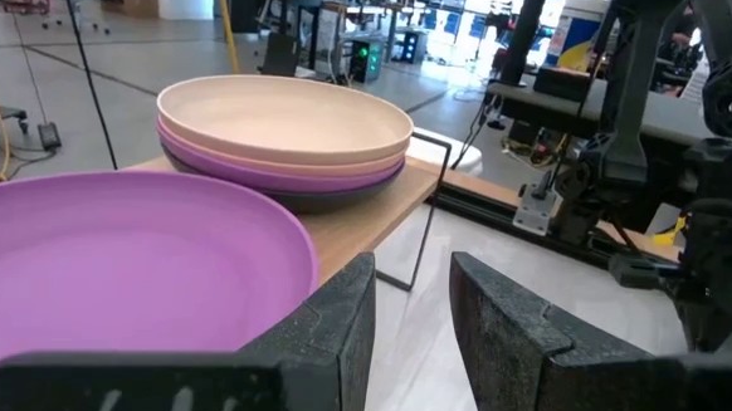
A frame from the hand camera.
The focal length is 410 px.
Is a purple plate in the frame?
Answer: yes
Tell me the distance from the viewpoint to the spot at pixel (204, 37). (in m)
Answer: 5.06
